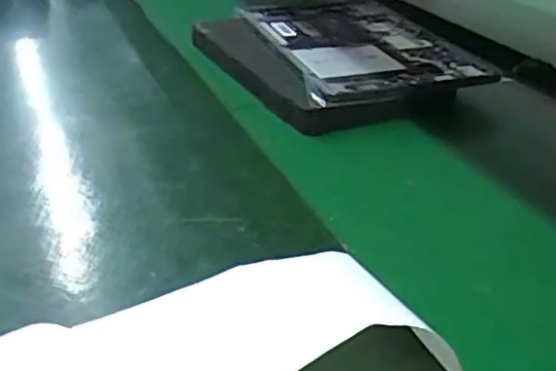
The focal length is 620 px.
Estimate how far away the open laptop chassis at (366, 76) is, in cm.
60.9
